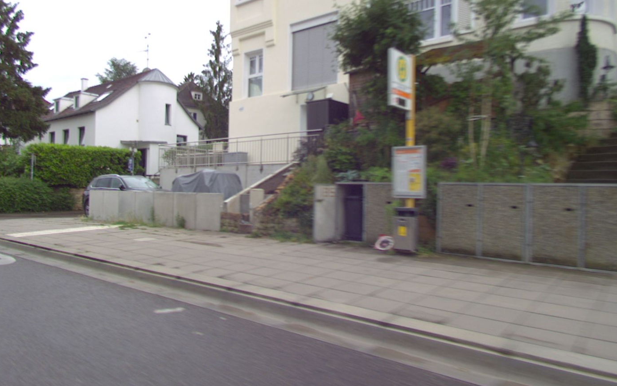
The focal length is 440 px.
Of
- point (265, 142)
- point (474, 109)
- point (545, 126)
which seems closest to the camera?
point (545, 126)

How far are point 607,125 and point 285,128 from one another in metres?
9.56

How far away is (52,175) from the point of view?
23.0 meters

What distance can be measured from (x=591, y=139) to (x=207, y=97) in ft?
138

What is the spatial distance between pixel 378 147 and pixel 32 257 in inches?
308

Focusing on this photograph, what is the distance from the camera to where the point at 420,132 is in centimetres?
1002

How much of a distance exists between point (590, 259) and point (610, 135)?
5391mm

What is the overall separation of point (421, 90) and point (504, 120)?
1.98m

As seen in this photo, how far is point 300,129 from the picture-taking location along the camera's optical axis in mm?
16219

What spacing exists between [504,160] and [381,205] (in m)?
2.62

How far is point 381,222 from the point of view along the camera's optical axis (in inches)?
343

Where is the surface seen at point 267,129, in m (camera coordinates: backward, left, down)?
(-17.08, 1.60, -2.39)

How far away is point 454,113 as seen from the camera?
1058 centimetres

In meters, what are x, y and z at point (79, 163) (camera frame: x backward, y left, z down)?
(-23.48, 12.73, -1.61)

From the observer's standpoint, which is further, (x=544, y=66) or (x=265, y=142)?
(x=265, y=142)

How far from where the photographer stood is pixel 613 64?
39.0 feet

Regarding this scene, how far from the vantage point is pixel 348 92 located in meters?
15.0

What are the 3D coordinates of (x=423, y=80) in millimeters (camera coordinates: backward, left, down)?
(-10999, -2730, -2645)

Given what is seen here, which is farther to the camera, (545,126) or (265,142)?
(265,142)

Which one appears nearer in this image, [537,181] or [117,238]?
[537,181]

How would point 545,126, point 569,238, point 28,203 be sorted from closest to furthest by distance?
1. point 569,238
2. point 545,126
3. point 28,203

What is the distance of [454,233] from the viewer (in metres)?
7.96

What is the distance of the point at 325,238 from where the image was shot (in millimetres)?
9048
